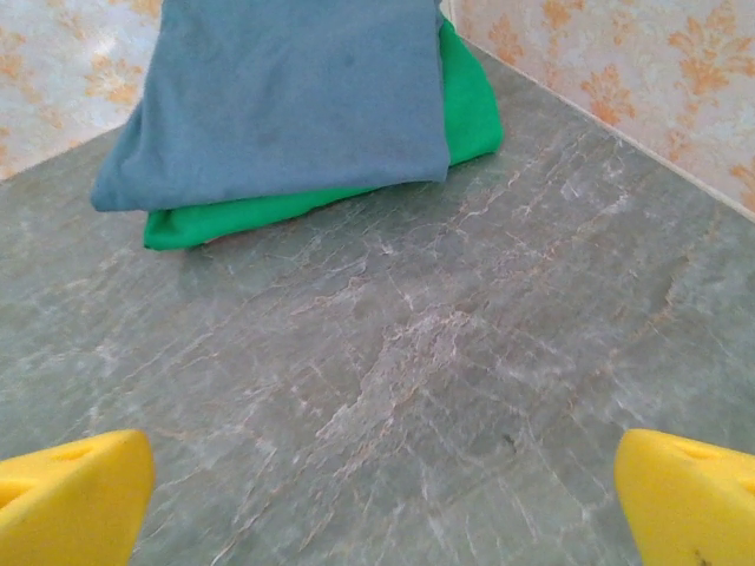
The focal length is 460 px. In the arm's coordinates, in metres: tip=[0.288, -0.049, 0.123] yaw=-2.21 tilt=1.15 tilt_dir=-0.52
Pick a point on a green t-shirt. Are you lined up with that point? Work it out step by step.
Green t-shirt: at (472, 118)
Where the gripper would land if lowered vertically: (457, 547)
Offset right in the image ≈ 0.038 m
Offset up in the image ≈ 0.231 m
Image right, in the arm's axes = (cos(yaw), sin(yaw)) = (cos(-2.21), sin(-2.21)) = (-0.597, -0.803)
Image up, in the arm's axes = (-sin(yaw), cos(yaw)) = (0.803, -0.597)
Move = offset right × image right + offset up × image up = 0.038 × (-0.597, -0.803) + 0.231 × (0.803, -0.597) = (0.163, -0.168) m
Goal = tip + move = (0.288, -0.049) + (0.163, -0.168) = (0.451, -0.217) m
Length of the move = √(0.163² + (-0.168)²) = 0.234 m
Lined up (within 0.02 m)? 0.234 ≥ 0.02, so no
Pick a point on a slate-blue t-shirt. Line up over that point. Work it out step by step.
Slate-blue t-shirt: at (283, 94)
Where the gripper would land if lowered vertically: (457, 547)
Offset right in the image ≈ -0.075 m
Offset up in the image ≈ 0.241 m
Image right, in the arm's axes = (cos(yaw), sin(yaw)) = (cos(-2.21), sin(-2.21)) = (-0.597, -0.803)
Image up, in the arm's axes = (-sin(yaw), cos(yaw)) = (0.803, -0.597)
Move = offset right × image right + offset up × image up = -0.075 × (-0.597, -0.803) + 0.241 × (0.803, -0.597) = (0.238, -0.084) m
Goal = tip + move = (0.288, -0.049) + (0.238, -0.084) = (0.526, -0.133) m
Length of the move = √(0.238² + (-0.084)²) = 0.252 m
Lined up before the move (within 0.02 m)? 0.252 ≥ 0.02, so no
